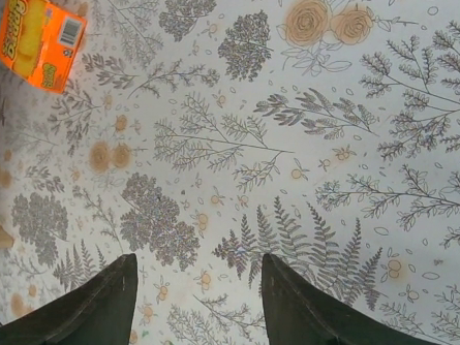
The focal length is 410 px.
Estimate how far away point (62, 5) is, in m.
0.552
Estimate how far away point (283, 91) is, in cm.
35.3
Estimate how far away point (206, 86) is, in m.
0.405
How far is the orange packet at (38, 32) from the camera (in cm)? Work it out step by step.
Actual span ≈ 10.3 cm
Edge pixels: (23, 78), (49, 1)
Apparent span = √((49 - 23)² + (78 - 1)²) = 81 px
Distance from the camera = focal length × actual span / apparent span = 410 × 10.3 / 81 = 52.1 cm
